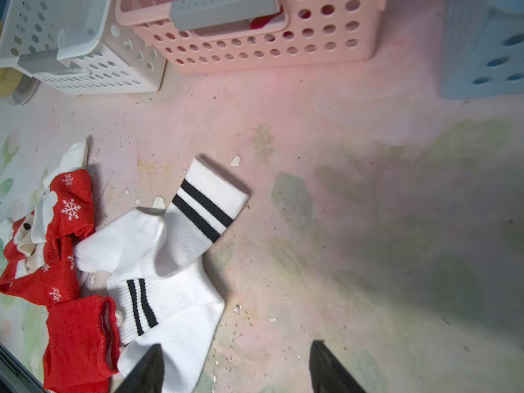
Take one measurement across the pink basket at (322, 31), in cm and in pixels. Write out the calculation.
Real size ≈ 19.4 cm
Edges: (140, 36), (377, 36)
Size in pixels = 377 − 140 = 237 px
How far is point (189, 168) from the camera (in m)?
0.25
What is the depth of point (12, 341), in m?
0.34
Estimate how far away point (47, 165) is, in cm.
37.7
